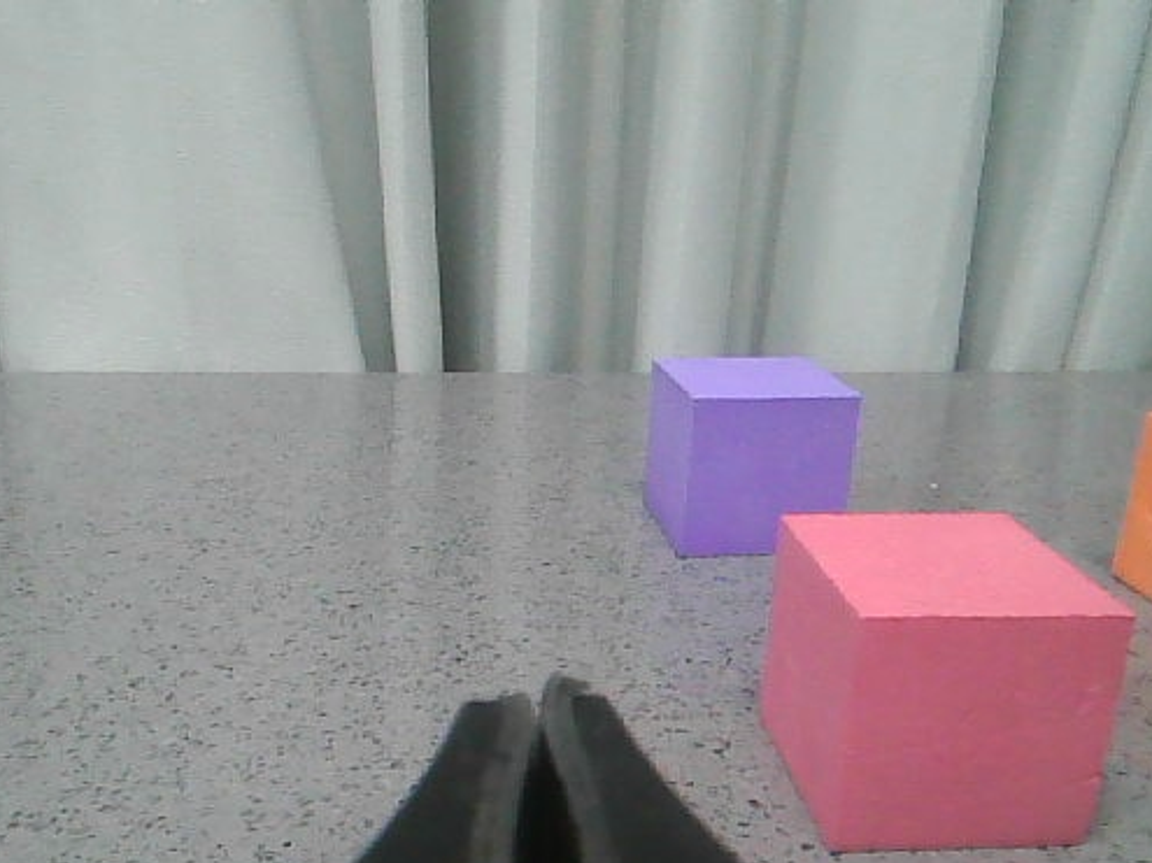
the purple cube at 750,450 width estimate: 3 inches
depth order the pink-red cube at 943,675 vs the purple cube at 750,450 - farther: the purple cube
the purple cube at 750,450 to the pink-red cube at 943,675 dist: 7 inches
